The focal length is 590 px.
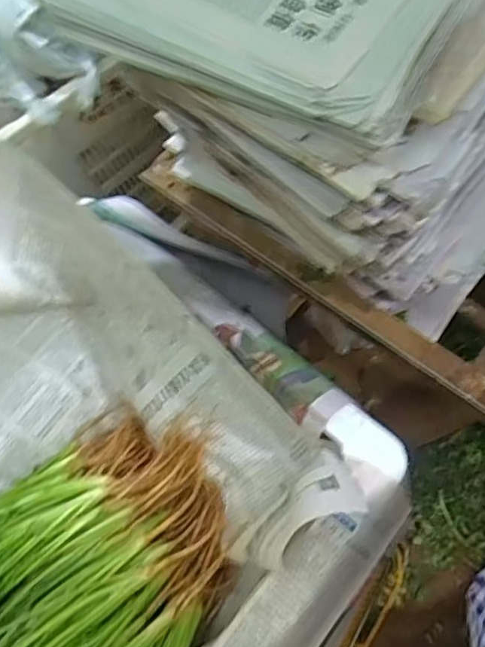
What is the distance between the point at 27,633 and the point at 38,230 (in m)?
0.348

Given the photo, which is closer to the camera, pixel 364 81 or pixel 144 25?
pixel 364 81

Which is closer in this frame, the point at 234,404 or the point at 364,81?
the point at 364,81

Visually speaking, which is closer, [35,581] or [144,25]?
[144,25]

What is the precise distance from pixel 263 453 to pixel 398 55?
35.8cm

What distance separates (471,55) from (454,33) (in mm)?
16

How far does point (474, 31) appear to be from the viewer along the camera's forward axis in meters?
0.312

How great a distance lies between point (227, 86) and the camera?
0.361 m

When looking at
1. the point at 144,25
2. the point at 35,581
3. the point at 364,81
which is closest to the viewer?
the point at 364,81

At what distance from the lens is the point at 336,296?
549 mm

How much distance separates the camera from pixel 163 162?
670mm

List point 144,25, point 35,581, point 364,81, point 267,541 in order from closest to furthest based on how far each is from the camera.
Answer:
point 364,81 → point 144,25 → point 267,541 → point 35,581

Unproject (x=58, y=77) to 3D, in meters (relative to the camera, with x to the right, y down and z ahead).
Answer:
(-0.249, -0.349, 0.874)

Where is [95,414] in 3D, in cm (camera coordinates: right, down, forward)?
(-15.0, 9.7, 67.6)

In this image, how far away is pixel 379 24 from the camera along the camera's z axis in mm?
319

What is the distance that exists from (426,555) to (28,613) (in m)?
0.866

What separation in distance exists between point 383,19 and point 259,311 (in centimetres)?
45.4

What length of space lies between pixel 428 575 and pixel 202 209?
0.889 metres

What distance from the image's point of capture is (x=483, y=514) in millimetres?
1142

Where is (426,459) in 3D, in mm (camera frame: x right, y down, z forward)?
(399, 288, 1222)

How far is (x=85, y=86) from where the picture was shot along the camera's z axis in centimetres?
76.9

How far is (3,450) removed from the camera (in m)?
0.655

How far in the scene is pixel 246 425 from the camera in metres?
0.553
